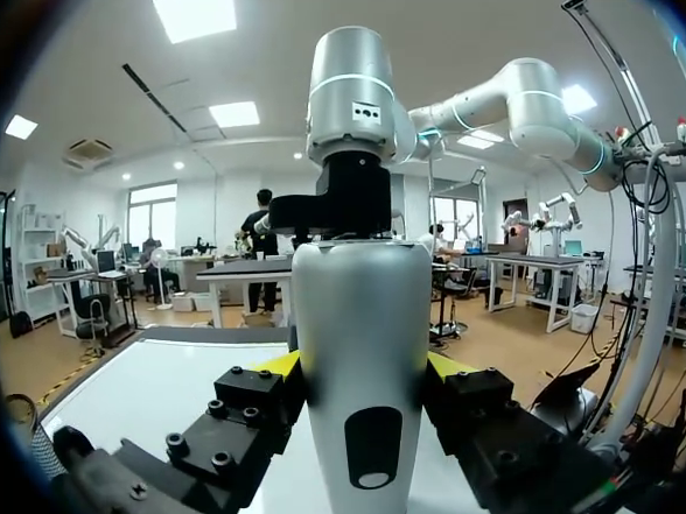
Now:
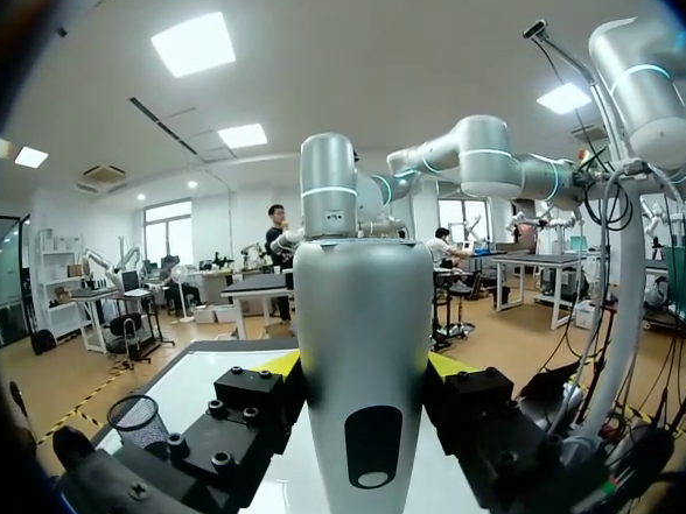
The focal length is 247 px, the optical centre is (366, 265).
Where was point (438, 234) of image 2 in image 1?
[431, 230]
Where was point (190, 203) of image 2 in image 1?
[176, 185]
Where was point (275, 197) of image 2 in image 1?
[263, 182]
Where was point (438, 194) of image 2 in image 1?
[430, 191]
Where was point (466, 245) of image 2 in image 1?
[456, 244]
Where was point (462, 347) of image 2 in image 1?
[455, 347]
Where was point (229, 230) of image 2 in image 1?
[213, 215]
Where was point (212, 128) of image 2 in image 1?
[204, 104]
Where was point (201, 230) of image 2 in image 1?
[185, 214]
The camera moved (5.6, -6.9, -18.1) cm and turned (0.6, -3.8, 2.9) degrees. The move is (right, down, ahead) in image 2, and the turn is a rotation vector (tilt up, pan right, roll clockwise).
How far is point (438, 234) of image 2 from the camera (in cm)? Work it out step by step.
In image 1: (431, 230)
Lens distortion: small
Without the rotation = (431, 230) rotated by (-0.6, 3.8, -2.9) degrees = (447, 228)
Parallax in x = 447 - 438 = 9 px, too small to triangulate
Estimated depth ~ 439.4 cm
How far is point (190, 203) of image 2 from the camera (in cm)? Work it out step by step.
In image 1: (176, 185)
Lens distortion: too large to triangulate
Estimated depth ~ 457.1 cm
